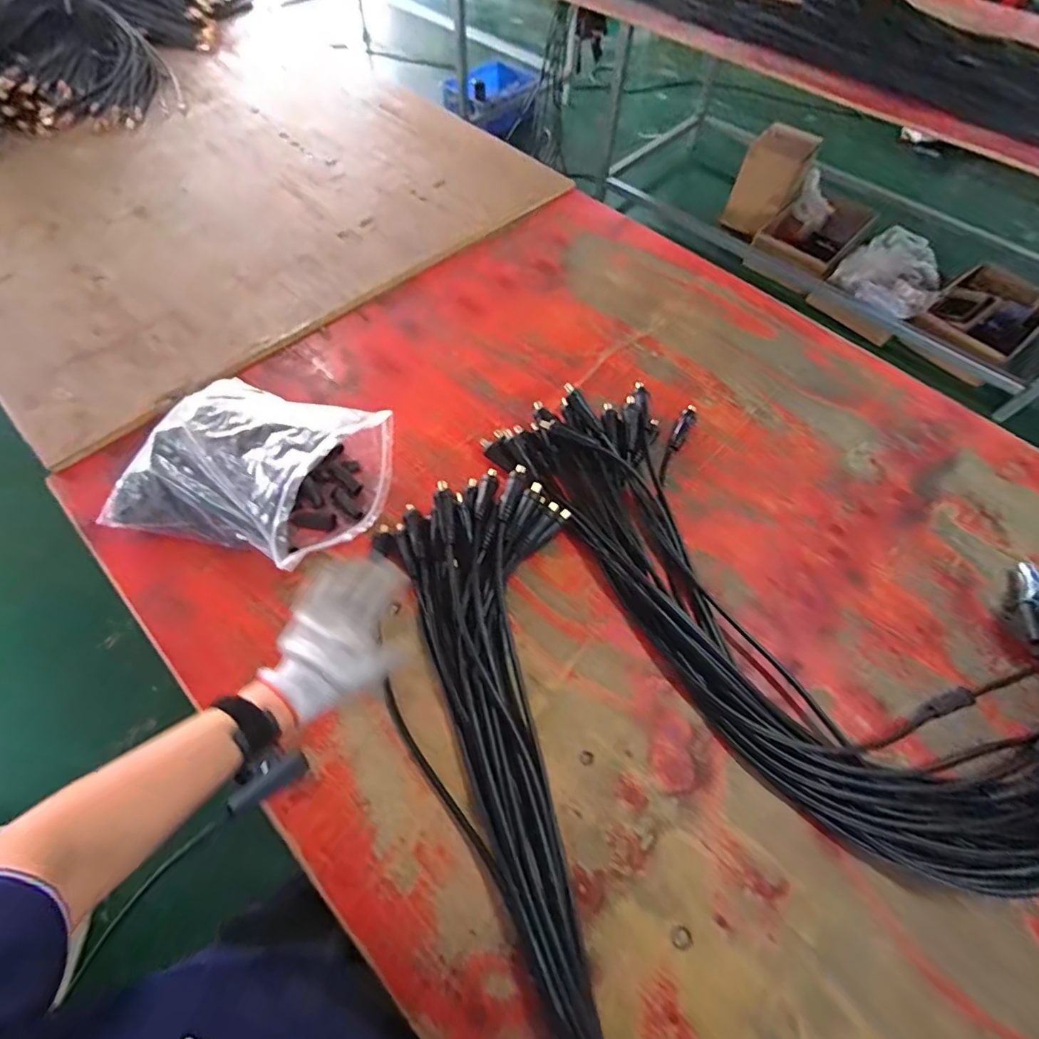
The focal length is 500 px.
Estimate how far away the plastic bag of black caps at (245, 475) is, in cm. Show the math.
Edges: (138, 448), (384, 503)
Actual size ≈ 36.0 cm
Size in the image = sqrt((384 - 138)^2 + (503 - 448)^2) = 252 px
Distance from the camera = focal length * actual size / size in the image = 500 * 36.0 / 252 = 71.4 cm
